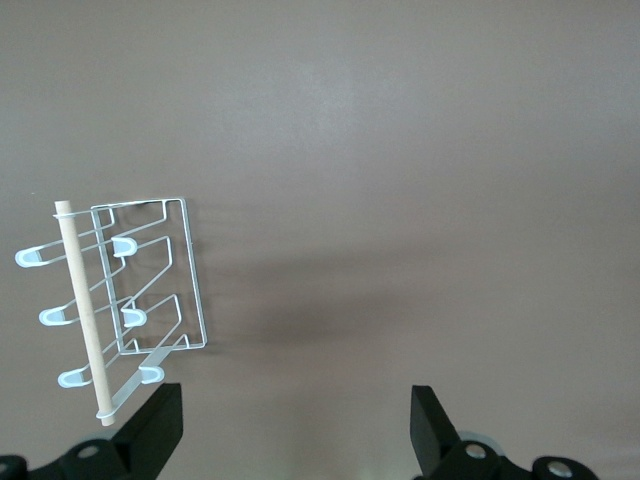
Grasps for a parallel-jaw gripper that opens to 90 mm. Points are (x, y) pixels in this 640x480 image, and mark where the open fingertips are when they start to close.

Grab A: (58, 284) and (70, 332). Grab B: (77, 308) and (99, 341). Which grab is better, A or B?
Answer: A

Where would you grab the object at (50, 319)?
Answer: [[56, 295], [80, 327]]

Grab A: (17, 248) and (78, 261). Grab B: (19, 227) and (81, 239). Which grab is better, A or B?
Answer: A

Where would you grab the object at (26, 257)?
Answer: [[41, 235], [53, 269]]

